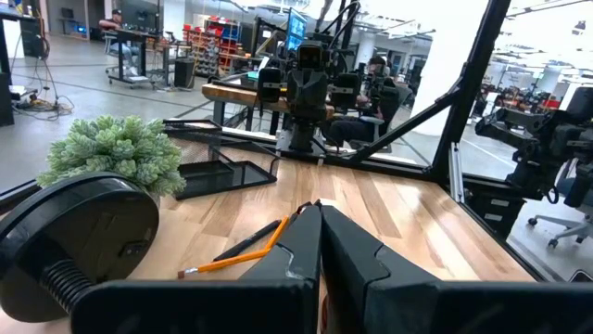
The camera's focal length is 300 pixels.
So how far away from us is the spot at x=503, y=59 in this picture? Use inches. 171.3
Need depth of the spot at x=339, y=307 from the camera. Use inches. 3.1
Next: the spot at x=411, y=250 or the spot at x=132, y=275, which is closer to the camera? spot at x=132, y=275
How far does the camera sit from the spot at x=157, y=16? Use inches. 175.7
